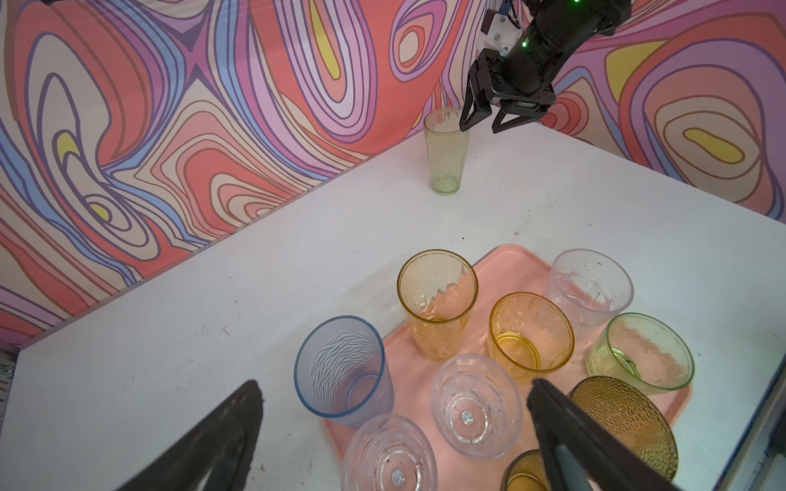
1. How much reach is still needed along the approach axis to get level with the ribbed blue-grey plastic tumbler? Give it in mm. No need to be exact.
154 mm
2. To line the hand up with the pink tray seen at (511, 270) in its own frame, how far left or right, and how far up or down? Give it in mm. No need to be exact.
187 mm to the right, then 150 mm down
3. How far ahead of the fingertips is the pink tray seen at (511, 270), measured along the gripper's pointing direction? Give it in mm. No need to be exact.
311 mm
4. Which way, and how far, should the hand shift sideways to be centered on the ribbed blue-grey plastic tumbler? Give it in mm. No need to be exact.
59 mm to the left
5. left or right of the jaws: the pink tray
Right
